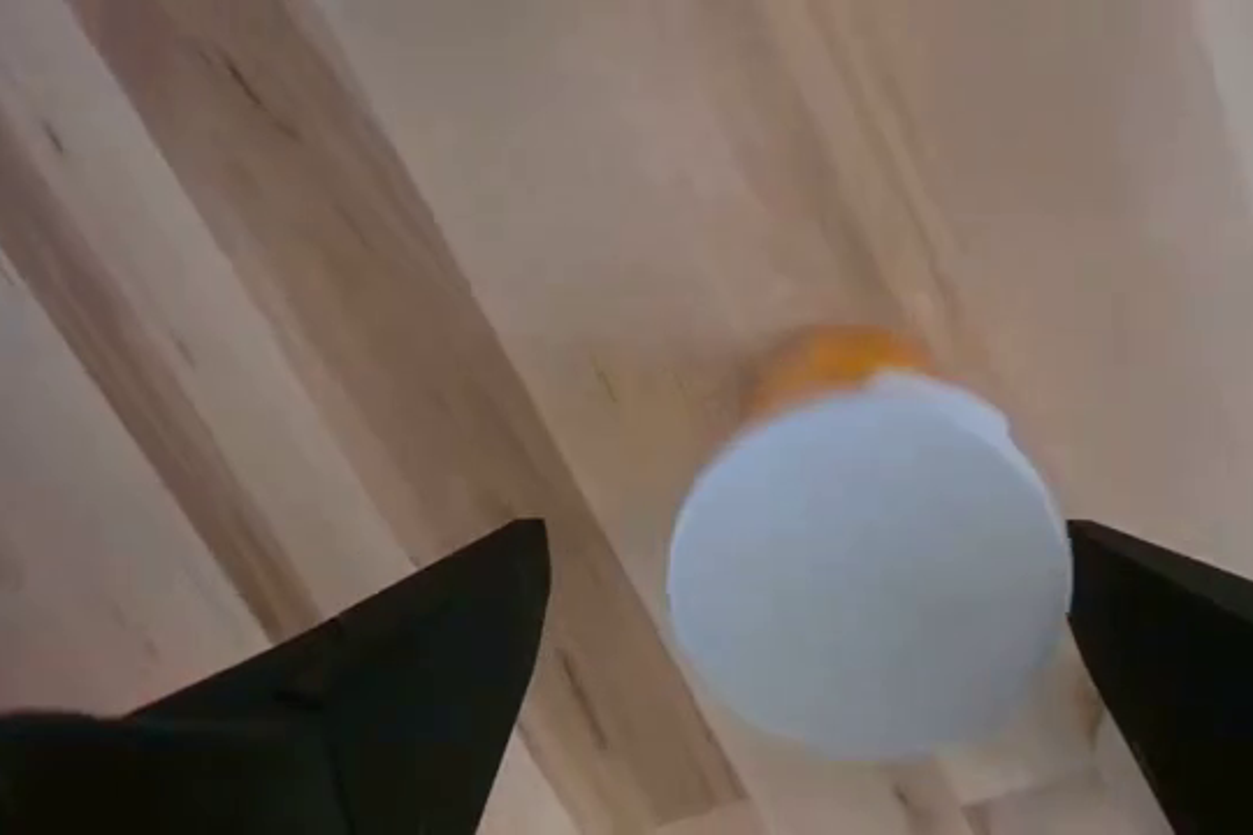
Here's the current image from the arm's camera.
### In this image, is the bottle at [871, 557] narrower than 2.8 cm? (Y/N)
N

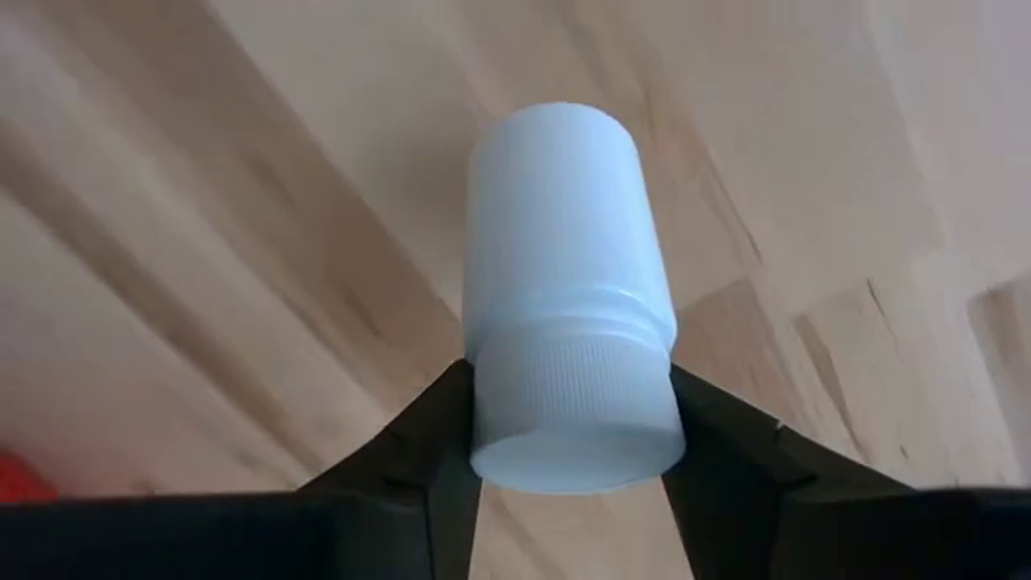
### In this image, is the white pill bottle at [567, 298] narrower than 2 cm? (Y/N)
N

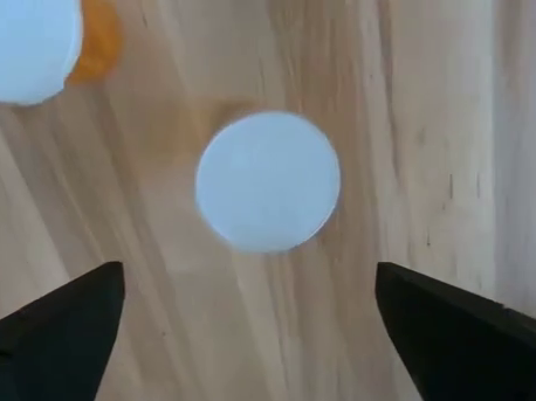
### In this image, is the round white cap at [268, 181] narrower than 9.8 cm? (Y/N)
Y

